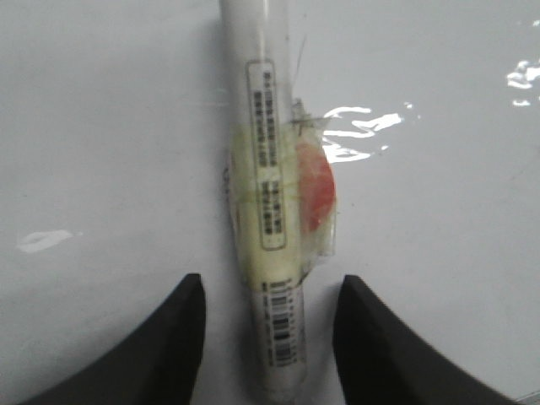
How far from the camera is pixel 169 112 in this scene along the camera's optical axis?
119 mm

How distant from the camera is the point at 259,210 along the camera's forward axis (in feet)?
0.331

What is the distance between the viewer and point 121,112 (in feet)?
0.388

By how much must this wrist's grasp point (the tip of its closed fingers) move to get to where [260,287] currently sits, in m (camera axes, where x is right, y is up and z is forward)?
(-0.002, 0.007, -0.010)

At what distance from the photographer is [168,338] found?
8.0 cm

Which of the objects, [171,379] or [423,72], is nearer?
[171,379]

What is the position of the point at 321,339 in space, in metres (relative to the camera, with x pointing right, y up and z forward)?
(0.017, -0.050, 0.136)

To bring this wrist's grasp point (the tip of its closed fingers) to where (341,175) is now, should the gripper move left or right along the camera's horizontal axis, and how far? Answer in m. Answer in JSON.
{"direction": "right", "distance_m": 0.022}

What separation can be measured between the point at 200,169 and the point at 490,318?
0.355 feet

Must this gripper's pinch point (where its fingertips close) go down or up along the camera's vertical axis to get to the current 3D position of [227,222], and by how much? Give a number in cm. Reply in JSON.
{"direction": "up", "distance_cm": 2.2}

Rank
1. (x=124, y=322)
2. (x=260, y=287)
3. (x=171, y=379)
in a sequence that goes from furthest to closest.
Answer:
(x=124, y=322), (x=260, y=287), (x=171, y=379)

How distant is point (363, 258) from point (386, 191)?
23 mm

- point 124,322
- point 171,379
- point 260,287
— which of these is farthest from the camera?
point 124,322

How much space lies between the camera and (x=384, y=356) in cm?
7.6

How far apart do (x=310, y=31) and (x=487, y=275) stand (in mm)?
97

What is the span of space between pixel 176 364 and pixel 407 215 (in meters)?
0.083

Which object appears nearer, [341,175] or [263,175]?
[263,175]

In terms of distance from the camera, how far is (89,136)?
11.8 cm

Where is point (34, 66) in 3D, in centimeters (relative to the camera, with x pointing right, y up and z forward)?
(-6.4, 3.2, 11.4)

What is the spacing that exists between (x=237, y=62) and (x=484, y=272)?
0.105 metres

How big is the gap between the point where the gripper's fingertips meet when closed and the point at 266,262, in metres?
0.019

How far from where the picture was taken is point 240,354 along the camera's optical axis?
0.131 metres

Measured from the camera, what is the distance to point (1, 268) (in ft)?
0.398

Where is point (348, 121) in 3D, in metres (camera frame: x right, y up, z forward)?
(0.024, 0.019, 0.125)

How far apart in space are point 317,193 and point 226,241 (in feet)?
0.108

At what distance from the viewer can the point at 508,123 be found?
13.1 cm

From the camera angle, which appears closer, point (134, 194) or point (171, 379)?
point (171, 379)
